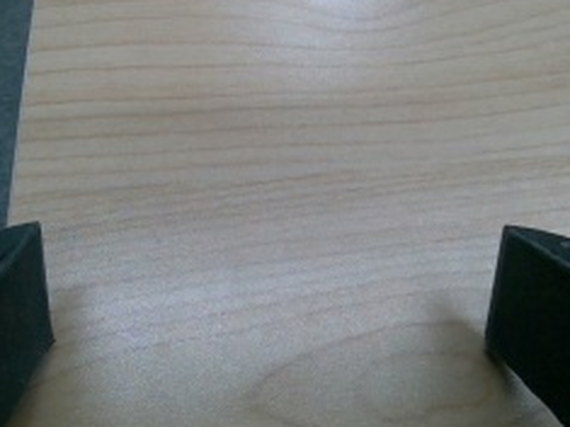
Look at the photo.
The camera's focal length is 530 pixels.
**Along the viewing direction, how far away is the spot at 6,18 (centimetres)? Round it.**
103

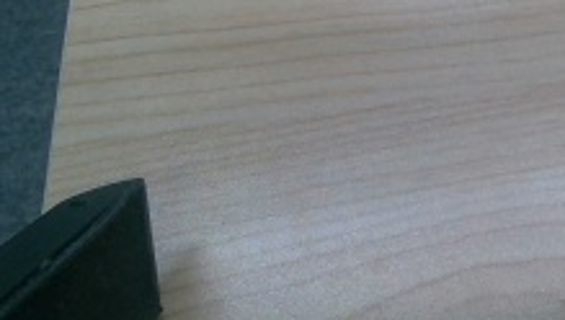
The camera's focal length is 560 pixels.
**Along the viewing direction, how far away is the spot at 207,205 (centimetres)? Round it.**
11

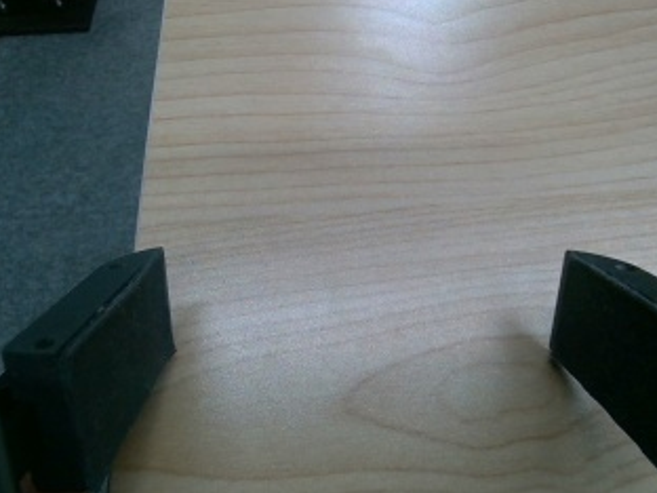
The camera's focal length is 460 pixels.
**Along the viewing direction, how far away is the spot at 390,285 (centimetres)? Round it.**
11

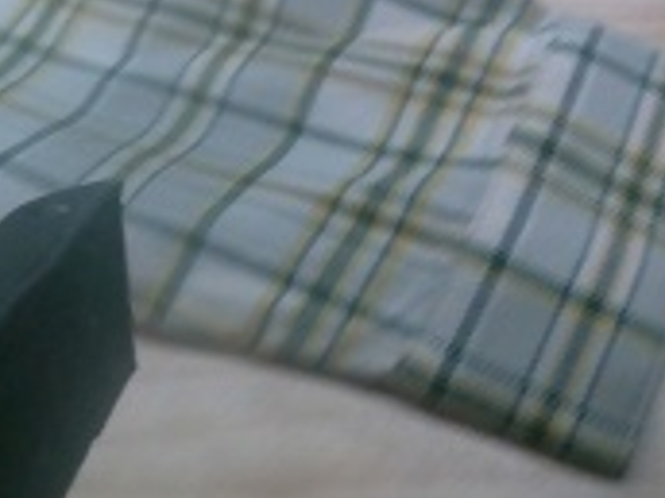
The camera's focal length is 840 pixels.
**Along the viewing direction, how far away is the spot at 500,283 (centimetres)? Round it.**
14

